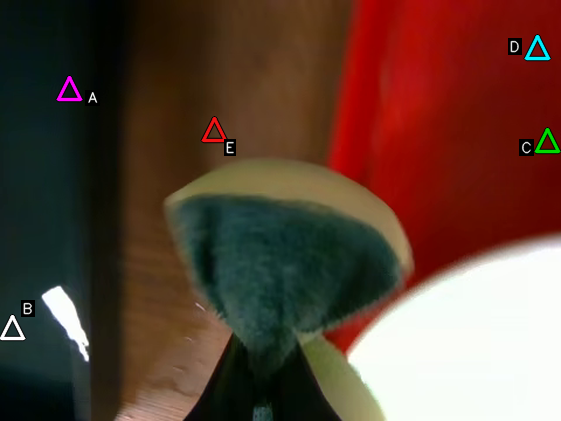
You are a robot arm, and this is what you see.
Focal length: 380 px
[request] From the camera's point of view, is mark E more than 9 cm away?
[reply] yep
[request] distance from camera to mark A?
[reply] It's about 17.1 cm away.
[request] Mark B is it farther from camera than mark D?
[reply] yep
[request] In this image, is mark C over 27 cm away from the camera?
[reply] nope
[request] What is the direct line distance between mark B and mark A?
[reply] ~13.6 cm
